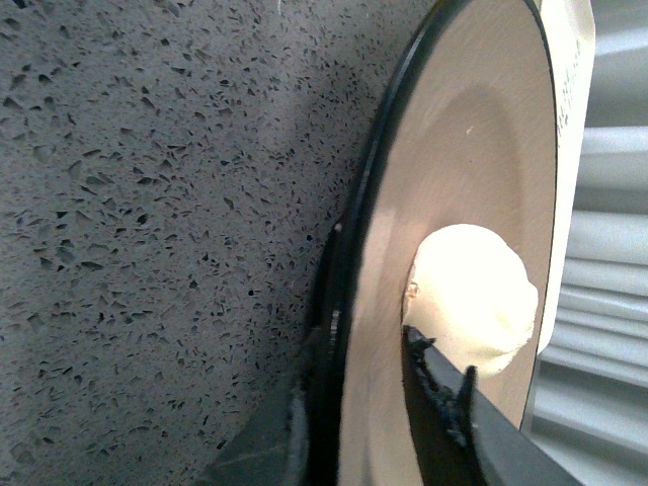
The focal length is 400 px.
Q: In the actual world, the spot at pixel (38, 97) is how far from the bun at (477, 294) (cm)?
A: About 12.0 cm.
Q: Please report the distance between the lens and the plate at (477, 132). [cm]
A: About 15.7 cm.
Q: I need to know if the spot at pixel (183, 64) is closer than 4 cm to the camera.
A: No.
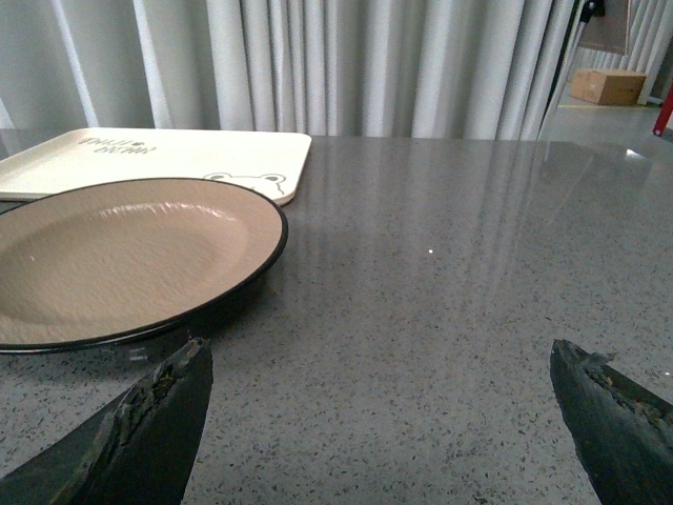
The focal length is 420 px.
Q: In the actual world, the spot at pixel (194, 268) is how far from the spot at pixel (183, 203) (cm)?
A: About 8.4 cm.
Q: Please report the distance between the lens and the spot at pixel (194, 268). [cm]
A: About 31.2 cm.
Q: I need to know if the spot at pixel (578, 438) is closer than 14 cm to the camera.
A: Yes.
